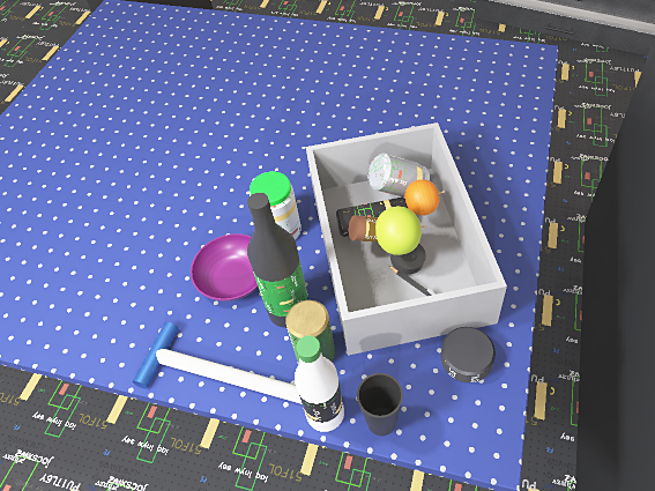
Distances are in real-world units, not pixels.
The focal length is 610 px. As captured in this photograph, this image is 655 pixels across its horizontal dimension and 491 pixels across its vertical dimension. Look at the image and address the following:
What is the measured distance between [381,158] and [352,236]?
16.1 centimetres

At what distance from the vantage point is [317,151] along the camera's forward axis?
115.3 centimetres

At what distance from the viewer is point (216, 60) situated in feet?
5.018

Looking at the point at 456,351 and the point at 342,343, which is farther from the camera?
the point at 342,343

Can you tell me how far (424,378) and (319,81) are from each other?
0.781 metres

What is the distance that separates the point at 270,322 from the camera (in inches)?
42.45

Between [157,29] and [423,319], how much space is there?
3.743ft

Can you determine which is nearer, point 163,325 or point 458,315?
point 458,315

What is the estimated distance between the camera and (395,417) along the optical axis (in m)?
0.889

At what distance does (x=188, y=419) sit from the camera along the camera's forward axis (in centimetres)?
168.7

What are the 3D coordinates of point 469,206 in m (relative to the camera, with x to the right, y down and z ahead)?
(0.245, -0.067, 1.034)

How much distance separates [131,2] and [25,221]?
2.580 ft

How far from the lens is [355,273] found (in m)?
1.117

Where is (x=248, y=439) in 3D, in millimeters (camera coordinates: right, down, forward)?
(-204, 507, 1639)

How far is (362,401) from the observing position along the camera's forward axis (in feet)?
2.961

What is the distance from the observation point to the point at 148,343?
107.9 centimetres
